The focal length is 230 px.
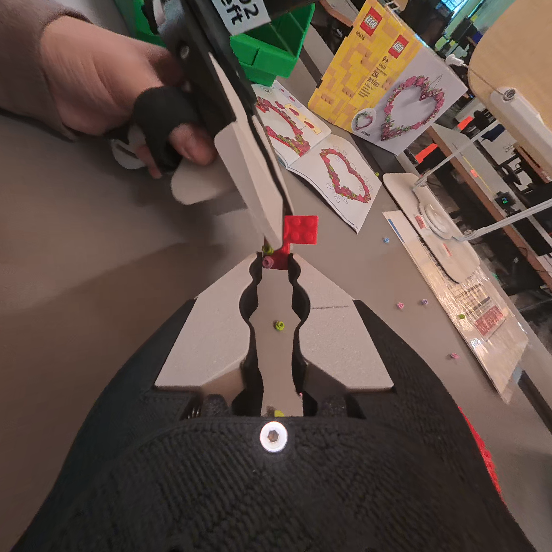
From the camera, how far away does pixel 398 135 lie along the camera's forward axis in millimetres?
457

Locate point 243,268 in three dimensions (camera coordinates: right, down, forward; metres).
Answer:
(-0.016, -0.004, 0.116)

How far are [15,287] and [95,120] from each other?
0.378 ft

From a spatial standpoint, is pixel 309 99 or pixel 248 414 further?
pixel 309 99

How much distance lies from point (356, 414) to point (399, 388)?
0.014 metres

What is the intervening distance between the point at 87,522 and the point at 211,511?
2.1cm

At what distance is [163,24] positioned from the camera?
106 millimetres

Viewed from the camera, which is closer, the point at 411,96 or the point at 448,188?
the point at 411,96

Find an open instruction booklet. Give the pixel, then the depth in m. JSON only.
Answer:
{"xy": [337, 179], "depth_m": 0.325}

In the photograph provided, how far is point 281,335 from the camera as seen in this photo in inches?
7.41

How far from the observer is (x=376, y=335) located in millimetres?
79

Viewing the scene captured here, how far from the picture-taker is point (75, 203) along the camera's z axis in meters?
0.158

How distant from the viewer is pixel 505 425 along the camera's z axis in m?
0.274

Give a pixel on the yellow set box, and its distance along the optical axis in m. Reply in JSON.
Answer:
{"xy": [373, 74], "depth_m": 0.351}

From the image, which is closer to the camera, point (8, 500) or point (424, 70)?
point (8, 500)

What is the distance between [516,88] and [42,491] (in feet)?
1.817

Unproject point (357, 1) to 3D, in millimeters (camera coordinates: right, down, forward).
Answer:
(962, -3247, 2743)

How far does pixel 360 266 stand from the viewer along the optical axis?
276mm

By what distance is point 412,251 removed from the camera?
350 millimetres

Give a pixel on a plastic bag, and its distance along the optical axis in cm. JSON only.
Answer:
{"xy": [465, 302], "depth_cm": 35.8}
